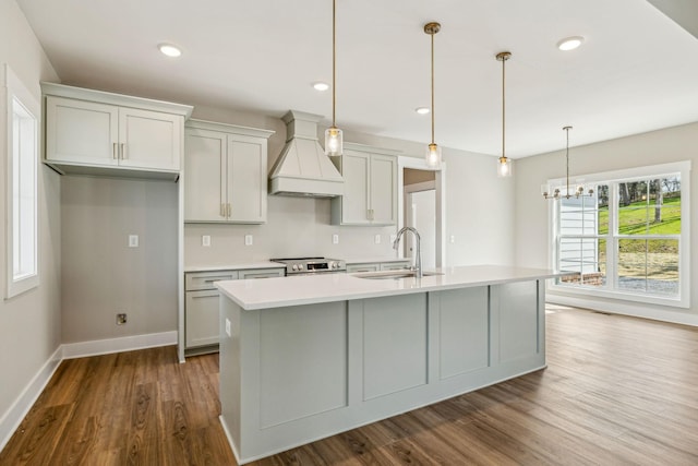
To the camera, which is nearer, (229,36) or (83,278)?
(229,36)

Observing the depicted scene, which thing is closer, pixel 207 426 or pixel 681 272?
pixel 207 426

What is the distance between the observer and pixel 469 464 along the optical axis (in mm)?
1957

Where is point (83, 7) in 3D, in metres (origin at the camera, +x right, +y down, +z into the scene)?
(-1.66, -1.41, 2.37)

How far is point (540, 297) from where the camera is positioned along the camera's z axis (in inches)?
130

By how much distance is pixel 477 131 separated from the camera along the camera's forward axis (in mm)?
5191

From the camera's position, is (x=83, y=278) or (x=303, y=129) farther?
(x=303, y=129)

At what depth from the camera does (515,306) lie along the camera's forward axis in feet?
10.2

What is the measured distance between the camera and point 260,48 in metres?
2.89

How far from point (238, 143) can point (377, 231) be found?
2.27m

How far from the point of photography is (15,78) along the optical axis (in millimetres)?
2324

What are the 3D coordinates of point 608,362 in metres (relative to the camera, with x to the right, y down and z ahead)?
(2.36, 1.18, 3.47)

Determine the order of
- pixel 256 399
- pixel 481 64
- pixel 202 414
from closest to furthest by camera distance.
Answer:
1. pixel 256 399
2. pixel 202 414
3. pixel 481 64

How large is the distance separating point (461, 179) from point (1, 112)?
18.5 feet

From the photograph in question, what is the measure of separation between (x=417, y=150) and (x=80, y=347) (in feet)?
15.7

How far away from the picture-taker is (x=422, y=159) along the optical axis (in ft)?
18.6

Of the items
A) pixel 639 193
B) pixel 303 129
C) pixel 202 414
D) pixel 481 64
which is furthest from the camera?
pixel 639 193

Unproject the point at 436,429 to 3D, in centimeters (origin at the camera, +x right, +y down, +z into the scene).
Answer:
(53, 119, 230)

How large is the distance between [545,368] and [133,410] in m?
3.26

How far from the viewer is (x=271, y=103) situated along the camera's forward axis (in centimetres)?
404

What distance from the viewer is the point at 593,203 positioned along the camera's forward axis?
6.00m

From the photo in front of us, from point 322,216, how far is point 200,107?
1.87m

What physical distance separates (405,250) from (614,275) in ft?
10.4
